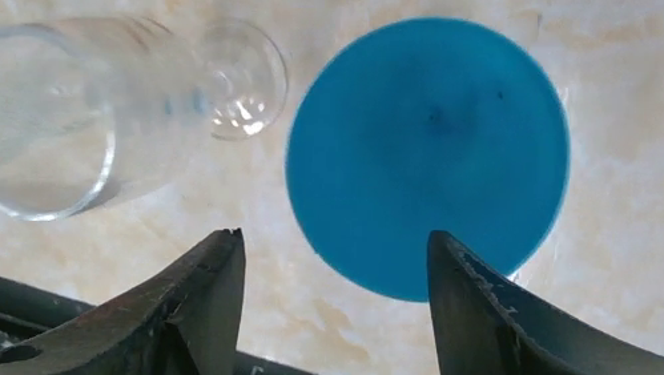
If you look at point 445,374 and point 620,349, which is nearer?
point 620,349

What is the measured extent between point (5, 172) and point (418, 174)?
0.123 meters

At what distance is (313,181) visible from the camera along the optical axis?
175 mm

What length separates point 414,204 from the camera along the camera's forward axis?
17.2 cm

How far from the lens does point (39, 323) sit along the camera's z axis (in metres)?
0.411

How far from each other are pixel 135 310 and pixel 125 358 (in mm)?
20

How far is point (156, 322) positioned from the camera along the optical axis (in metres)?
0.087

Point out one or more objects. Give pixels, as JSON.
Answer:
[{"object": "blue wine glass", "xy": [429, 150]}]

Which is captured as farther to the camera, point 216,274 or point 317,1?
point 317,1

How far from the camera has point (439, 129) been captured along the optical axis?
0.168 m

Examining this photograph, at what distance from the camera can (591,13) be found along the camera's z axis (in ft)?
0.973

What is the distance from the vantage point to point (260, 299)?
37.1 centimetres

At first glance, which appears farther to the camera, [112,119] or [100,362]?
[112,119]

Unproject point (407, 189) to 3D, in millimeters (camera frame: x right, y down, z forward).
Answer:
(23, 0, 172)

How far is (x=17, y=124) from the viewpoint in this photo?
0.171 metres

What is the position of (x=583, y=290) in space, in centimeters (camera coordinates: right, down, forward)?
(14.7, 6.0, 33.5)

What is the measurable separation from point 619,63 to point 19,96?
281 mm

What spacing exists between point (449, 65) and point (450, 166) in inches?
1.16
